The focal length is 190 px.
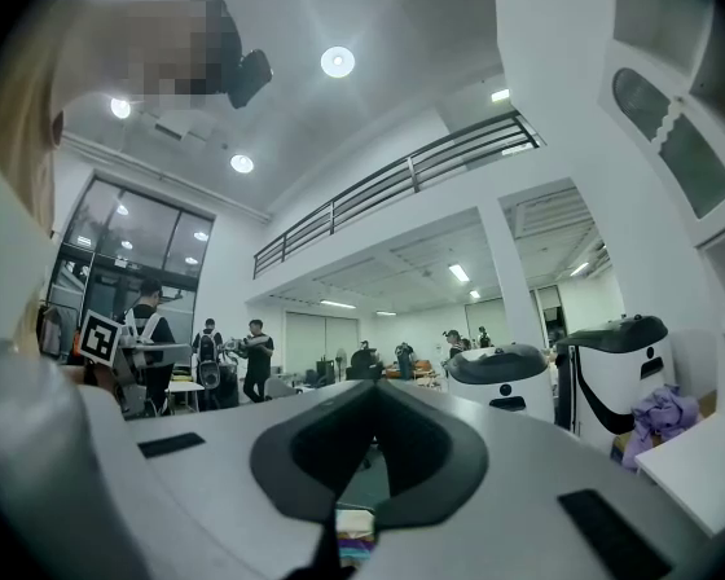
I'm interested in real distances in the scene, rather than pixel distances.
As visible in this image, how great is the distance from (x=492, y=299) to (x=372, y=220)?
5250 millimetres

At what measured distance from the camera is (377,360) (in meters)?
1.93

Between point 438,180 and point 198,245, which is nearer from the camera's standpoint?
point 438,180

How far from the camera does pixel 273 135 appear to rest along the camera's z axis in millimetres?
3518

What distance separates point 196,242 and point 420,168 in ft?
19.33

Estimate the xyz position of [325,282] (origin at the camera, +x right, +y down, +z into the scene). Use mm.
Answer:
(-857, -163, 4513)

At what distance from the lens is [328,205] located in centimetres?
362.6

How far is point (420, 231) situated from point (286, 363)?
5.51 meters

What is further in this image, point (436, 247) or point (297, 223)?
point (297, 223)

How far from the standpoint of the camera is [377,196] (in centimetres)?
286.8

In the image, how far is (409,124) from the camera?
2.88 m

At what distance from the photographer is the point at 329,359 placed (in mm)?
6424

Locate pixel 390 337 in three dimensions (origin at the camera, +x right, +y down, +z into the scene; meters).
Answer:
(1.010, 1.747, 7.055)

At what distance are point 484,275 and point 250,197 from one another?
22.353 ft

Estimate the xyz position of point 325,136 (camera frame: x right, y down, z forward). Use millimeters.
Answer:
(-863, -3359, 3623)

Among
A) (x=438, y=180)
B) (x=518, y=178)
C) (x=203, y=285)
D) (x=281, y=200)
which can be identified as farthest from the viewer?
(x=281, y=200)

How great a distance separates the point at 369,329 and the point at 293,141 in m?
6.10

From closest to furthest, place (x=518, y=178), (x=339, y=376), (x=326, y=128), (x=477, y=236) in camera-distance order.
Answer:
(x=518, y=178) → (x=477, y=236) → (x=326, y=128) → (x=339, y=376)

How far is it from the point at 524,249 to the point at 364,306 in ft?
15.19

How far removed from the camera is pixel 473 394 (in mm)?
776

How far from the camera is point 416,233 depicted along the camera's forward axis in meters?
2.27

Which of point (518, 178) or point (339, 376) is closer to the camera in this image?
point (518, 178)

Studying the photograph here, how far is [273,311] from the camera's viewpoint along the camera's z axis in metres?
5.80
